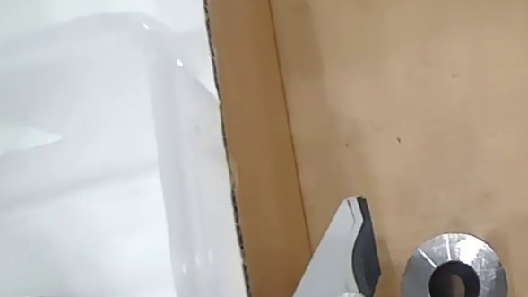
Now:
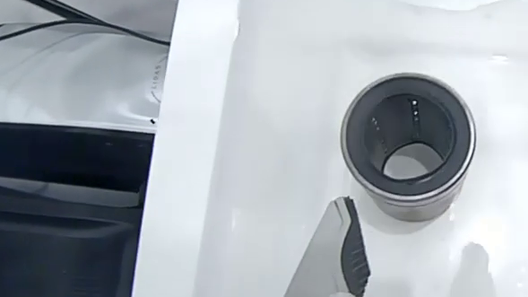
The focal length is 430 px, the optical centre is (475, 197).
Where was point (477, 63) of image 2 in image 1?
[81, 199]
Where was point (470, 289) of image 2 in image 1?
out of view
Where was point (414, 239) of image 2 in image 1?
out of view
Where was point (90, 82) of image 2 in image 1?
out of view
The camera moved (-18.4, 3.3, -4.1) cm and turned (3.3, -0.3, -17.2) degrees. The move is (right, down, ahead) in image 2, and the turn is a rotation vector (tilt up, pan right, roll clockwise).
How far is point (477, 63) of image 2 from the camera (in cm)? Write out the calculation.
Match in image 1: (81, 199)
Lens distortion: too large to triangulate
Depth by eye ≈ 24.2 cm
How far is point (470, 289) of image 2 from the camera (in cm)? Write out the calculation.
Match in image 1: out of view, so can't triangulate
Depth by eye ≈ 22.2 cm
